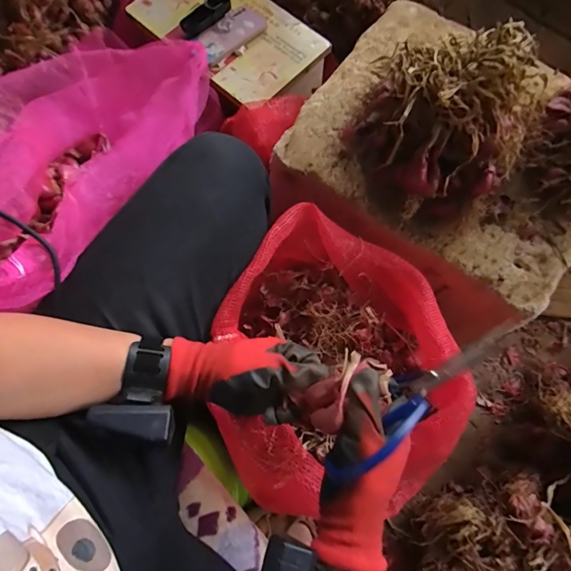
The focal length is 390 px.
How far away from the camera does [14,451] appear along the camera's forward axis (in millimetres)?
271

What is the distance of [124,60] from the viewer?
515 mm

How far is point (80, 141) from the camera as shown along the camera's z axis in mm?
542

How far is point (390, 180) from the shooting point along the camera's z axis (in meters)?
0.527

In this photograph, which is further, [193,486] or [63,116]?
[63,116]

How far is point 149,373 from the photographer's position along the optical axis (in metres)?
0.345

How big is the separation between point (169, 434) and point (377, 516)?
18.2 cm

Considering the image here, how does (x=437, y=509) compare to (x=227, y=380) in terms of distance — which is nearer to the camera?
(x=227, y=380)

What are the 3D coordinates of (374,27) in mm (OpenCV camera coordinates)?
(149, -430, 647)

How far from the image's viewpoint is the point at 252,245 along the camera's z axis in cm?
45.4

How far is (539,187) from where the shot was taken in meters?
0.528

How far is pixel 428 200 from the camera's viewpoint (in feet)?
1.696

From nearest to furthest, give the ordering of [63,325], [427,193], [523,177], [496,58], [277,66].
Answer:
1. [63,325]
2. [496,58]
3. [427,193]
4. [523,177]
5. [277,66]

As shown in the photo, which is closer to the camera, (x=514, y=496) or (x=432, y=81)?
(x=432, y=81)

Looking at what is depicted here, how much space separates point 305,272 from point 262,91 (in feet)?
1.370

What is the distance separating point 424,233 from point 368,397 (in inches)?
11.71

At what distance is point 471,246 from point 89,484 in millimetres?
512

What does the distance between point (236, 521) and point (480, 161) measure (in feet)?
1.690

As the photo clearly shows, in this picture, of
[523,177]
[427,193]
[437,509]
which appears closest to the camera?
[427,193]

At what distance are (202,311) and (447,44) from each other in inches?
16.59

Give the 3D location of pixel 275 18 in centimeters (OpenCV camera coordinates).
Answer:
(-2.1, -56.5, 82.2)

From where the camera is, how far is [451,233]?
1.757ft

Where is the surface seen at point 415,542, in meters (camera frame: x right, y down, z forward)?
(0.212, 0.420, 0.634)
